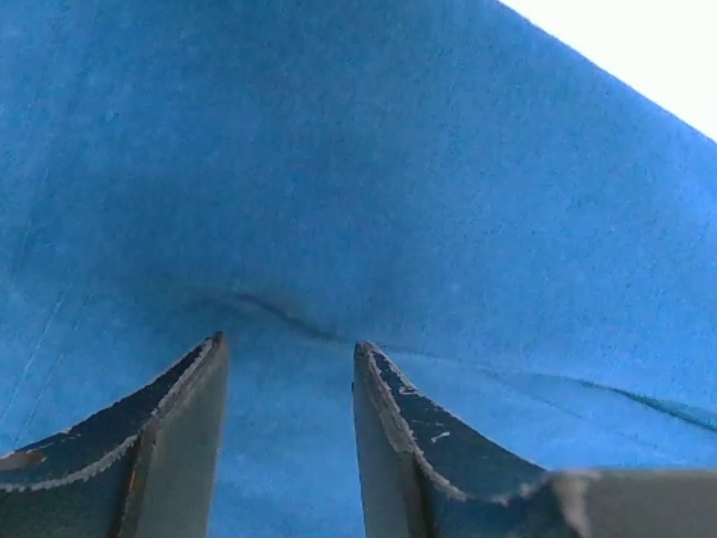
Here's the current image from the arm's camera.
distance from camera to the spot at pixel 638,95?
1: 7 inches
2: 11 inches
1

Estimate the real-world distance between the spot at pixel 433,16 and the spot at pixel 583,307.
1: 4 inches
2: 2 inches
1

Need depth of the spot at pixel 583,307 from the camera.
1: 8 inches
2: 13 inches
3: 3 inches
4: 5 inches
1

